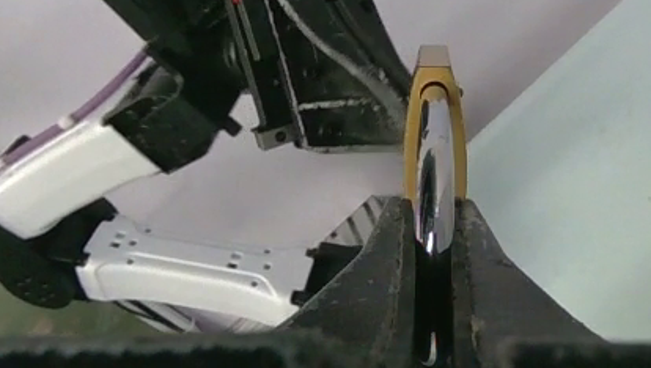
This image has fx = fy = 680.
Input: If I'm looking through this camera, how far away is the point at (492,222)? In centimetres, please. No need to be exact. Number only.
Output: 71
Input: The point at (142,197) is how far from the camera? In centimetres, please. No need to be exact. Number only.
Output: 89
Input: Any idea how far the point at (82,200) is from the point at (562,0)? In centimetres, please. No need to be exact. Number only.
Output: 65
